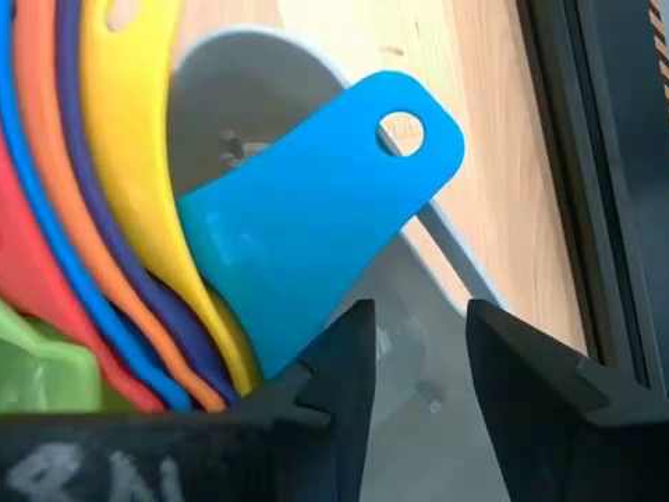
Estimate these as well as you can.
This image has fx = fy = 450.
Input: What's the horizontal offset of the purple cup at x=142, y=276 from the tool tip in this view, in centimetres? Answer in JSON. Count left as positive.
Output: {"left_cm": 5.5}
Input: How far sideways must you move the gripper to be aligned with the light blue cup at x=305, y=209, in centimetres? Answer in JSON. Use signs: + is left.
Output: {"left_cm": 2.5}
